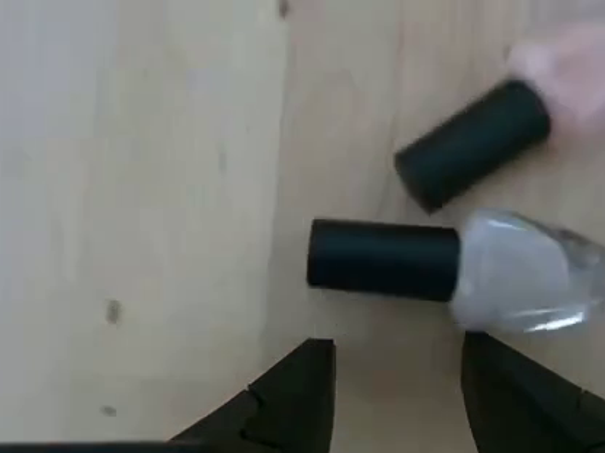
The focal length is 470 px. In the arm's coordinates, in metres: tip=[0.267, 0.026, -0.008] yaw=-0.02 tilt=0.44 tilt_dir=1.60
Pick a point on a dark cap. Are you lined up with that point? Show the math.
Dark cap: at (396, 260)
Going straight down, the gripper lands at: (396, 346)
Error right in the picture ≈ -0.001 m
Error up in the picture ≈ 0.019 m
Picture right, in the arm's axes = (cos(yaw), sin(yaw)) = (cos(-0.02), sin(-0.02)) = (1.000, -0.020)
Picture up, in the arm's axes = (-sin(yaw), cos(yaw)) = (0.020, 1.000)
Move = error right * picture right + error up * picture up = -0.001 * (1.000, -0.020) + 0.019 * (0.020, 1.000) = (-0.001, 0.019) m
Goal = tip + move = (0.267, 0.026) + (-0.001, 0.019) = (0.266, 0.045) m
Distance to move = sqrt((-0.001)^2 + 0.019^2) = 0.019 m
Lined up (within 0.02 m)? 0.019 < 0.02, so yes
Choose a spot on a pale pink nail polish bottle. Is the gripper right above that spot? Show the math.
Pale pink nail polish bottle: at (579, 66)
Going straight down, the gripper lands at: (396, 346)
Error right in the picture ≈ 0.037 m
Error up in the picture ≈ 0.058 m
Picture right, in the arm's axes = (cos(yaw), sin(yaw)) = (cos(-0.02), sin(-0.02)) = (1.000, -0.020)
Picture up, in the arm's axes = (-sin(yaw), cos(yaw)) = (0.020, 1.000)
Move = error right * picture right + error up * picture up = 0.037 * (1.000, -0.020) + 0.058 * (0.020, 1.000) = (0.038, 0.057) m
Goal = tip + move = (0.267, 0.026) + (0.038, 0.057) = (0.305, 0.083) m
Distance to move = sqrt(0.038^2 + 0.057^2) = 0.069 m
Lined up (within 0.02 m)? 0.069 >= 0.02, so no
